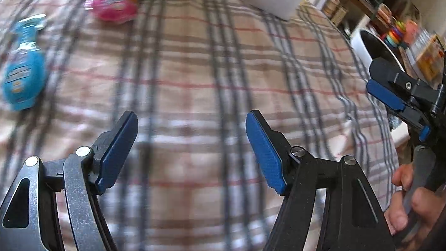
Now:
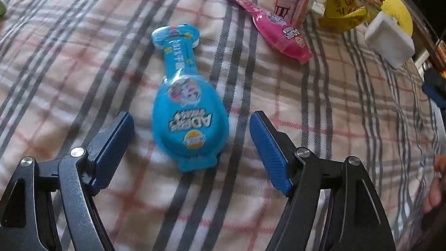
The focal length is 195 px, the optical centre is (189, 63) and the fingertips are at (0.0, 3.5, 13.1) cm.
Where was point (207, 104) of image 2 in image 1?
[29, 63]
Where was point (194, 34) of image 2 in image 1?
[39, 20]
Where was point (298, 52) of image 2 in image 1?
[112, 14]
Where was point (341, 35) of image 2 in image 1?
out of view
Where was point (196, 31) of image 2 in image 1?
[42, 18]
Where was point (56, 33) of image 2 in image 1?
out of view
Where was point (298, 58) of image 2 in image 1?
[113, 19]
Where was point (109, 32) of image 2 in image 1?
out of view
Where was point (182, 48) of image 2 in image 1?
[29, 31]
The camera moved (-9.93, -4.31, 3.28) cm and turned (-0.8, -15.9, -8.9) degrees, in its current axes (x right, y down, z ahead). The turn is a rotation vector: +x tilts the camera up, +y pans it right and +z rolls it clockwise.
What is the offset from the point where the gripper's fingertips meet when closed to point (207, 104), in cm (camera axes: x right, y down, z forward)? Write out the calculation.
Match in image 1: (29, 63)
Lens distortion: too large to triangulate
Estimated depth: about 11.2 cm
Right of the camera = (x - centre x) * depth / focal length = (207 - 189) * 11.2 / 195 = 1.0 cm
Down from the camera = (y - centre y) * depth / focal length = (104 - 63) * 11.2 / 195 = 2.4 cm
Offset = (right, down, depth) - fingertips = (1.0, 2.4, 11.2) - (0.0, 3.5, 13.1) = (1.0, -1.1, -1.9) cm
Between the fingers? maybe
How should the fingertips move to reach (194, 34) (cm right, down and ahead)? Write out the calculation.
Match in image 1: (39, 20)
Lens distortion: too large to triangulate
Estimated depth: about 15.0 cm
Right of the camera = (x - centre x) * depth / focal length = (194 - 189) * 15.0 / 195 = 0.4 cm
Down from the camera = (y - centre y) * depth / focal length = (34 - 63) * 15.0 / 195 = -2.2 cm
Offset = (right, down, depth) - fingertips = (0.4, -2.2, 15.0) - (0.0, 3.5, 13.1) = (0.4, -5.7, 1.9) cm
Between the fingers? no
